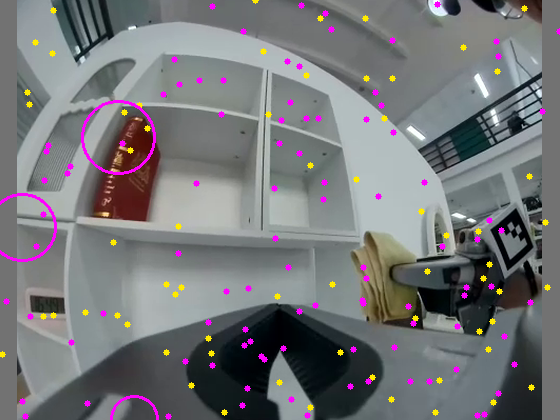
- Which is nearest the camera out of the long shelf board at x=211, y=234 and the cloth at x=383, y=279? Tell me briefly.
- The cloth, I think.
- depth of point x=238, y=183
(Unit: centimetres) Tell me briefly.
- Depth: 59.3 cm.
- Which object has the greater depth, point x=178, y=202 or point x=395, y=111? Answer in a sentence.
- Point x=395, y=111, it's more distant.
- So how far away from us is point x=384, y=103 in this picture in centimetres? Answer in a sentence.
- I'd estimate 297.9 cm.
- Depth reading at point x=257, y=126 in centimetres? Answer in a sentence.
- It's about 42.5 cm away.
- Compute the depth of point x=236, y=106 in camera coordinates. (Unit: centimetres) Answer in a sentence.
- It's about 65.6 cm away.
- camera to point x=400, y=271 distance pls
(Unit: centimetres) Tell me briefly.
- Estimated at 17.0 cm.
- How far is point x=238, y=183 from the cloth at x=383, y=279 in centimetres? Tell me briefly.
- Best guess: 54.2 cm.
